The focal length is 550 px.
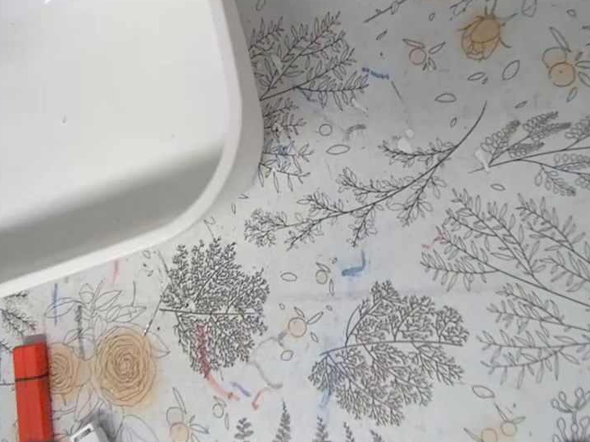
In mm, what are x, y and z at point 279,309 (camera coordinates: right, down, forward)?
(-7, 39, 279)

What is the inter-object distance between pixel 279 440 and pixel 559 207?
0.166m

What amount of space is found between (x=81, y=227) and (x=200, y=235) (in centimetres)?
7.0

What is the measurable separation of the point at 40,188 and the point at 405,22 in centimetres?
22.1

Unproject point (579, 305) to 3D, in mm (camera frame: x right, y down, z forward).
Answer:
(122, 32, 238)

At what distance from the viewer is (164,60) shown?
11.62 inches

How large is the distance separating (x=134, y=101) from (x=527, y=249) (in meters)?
0.212

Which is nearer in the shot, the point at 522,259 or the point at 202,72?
the point at 522,259

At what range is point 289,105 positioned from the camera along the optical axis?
0.907 ft

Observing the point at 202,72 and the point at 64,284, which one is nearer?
the point at 202,72

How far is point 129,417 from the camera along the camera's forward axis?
305mm

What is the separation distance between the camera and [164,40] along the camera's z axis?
295 mm

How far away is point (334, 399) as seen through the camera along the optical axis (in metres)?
0.271

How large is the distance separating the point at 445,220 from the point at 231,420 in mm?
140

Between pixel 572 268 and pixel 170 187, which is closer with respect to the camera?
pixel 572 268

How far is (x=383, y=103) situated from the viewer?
0.262m

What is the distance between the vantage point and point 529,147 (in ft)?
0.796

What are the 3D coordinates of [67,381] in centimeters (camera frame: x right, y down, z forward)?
(-12.4, 8.0, 31.7)

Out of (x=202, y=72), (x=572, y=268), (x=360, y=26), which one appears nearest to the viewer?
(x=572, y=268)

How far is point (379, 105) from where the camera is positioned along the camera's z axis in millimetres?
263

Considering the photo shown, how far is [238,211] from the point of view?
0.936ft

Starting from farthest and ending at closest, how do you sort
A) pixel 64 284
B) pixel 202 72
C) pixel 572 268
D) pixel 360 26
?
1. pixel 64 284
2. pixel 202 72
3. pixel 360 26
4. pixel 572 268

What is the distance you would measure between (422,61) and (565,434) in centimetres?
16.4
